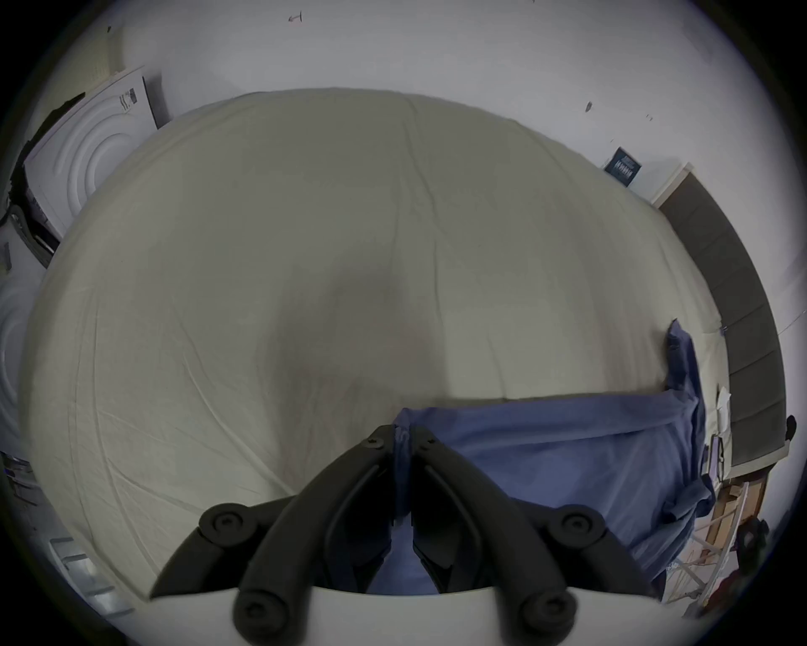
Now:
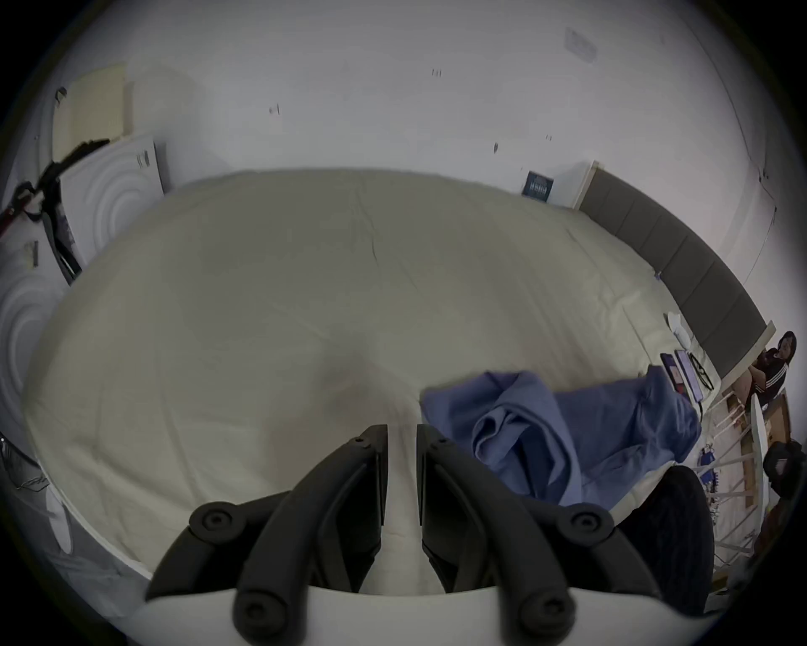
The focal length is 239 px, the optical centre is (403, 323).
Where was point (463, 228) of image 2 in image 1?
[569, 231]
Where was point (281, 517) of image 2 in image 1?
on the gripper
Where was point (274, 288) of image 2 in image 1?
[229, 378]
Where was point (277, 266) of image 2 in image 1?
[236, 310]
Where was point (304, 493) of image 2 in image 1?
on the gripper
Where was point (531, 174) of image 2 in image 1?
[620, 151]
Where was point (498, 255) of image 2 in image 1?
[613, 301]
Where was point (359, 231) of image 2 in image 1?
[408, 216]
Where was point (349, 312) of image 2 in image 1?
hidden
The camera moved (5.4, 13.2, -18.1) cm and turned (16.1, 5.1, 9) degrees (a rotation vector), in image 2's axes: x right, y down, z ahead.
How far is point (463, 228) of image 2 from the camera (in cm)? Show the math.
Match in image 1: (569, 231)
Lens distortion: too large to triangulate
Depth by eye ≈ 48.8 cm
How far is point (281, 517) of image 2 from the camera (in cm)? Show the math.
Match in image 1: it moves with the camera, so can't triangulate
Depth by eye ≈ 4.4 cm
